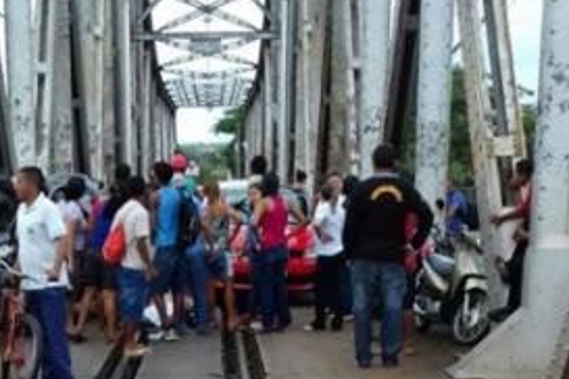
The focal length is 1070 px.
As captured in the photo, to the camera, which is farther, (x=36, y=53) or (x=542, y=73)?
(x=36, y=53)

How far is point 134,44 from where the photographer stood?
36717 millimetres

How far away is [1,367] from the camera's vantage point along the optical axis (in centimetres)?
803

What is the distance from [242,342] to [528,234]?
3376mm

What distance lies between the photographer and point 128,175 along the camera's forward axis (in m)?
10.6

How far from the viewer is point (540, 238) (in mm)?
8437

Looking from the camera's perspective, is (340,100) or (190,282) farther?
(340,100)

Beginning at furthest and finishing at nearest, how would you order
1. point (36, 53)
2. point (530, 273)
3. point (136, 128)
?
point (136, 128)
point (36, 53)
point (530, 273)

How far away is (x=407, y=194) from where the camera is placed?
9370 mm

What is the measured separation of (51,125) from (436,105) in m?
9.15

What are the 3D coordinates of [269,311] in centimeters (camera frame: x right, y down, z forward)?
(-16, 132, 1162)

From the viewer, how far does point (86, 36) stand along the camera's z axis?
81.9ft

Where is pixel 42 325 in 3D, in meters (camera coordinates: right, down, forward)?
(-1.88, 1.06, 8.21)

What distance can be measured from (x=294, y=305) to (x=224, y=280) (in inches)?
104

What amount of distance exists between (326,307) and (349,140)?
29.7 feet

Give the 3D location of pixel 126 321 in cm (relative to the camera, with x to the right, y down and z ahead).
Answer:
(-152, 127, 1015)

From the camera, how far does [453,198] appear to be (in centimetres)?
1375

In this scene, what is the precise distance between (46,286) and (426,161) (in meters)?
7.07

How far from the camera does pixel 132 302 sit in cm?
1006

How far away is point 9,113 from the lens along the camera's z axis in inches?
692

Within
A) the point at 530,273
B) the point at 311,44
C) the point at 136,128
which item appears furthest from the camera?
the point at 136,128

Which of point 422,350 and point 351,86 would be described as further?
point 351,86

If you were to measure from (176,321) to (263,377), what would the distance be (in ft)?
9.94
